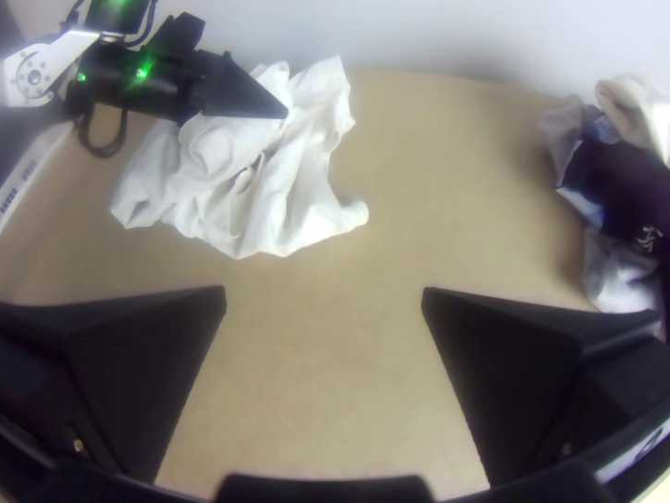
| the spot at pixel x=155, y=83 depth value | 217 mm |
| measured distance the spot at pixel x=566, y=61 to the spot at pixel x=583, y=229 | 369 mm |
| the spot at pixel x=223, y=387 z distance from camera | 238 mm |
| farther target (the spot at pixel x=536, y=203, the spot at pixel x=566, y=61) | the spot at pixel x=566, y=61 |
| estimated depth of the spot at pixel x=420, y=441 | 197 mm |
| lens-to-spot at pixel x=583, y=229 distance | 248 mm |
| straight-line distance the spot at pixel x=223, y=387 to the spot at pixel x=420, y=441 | 159 mm |
